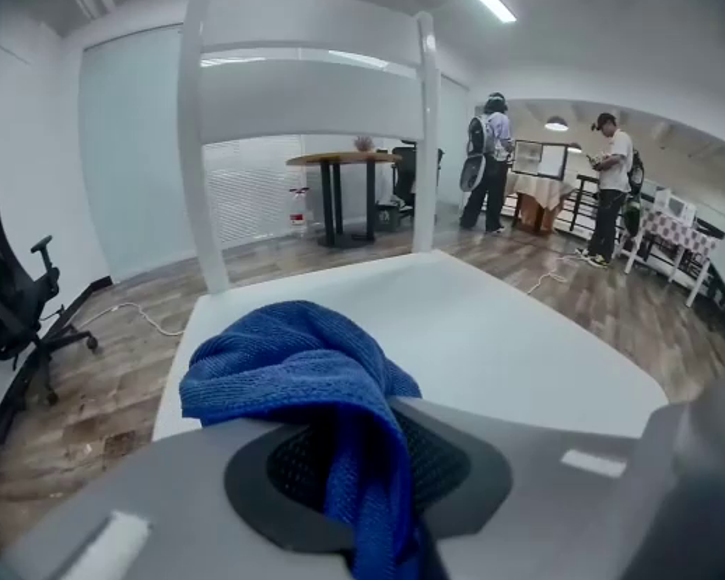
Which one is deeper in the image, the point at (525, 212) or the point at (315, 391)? The point at (525, 212).
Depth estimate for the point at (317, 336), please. 108 millimetres.
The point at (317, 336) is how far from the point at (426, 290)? 179 millimetres.
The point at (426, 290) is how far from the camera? 253 millimetres.
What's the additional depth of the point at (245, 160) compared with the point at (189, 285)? 473 millimetres.
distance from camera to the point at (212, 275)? 241 millimetres.
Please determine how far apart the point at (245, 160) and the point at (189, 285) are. 1309 millimetres.
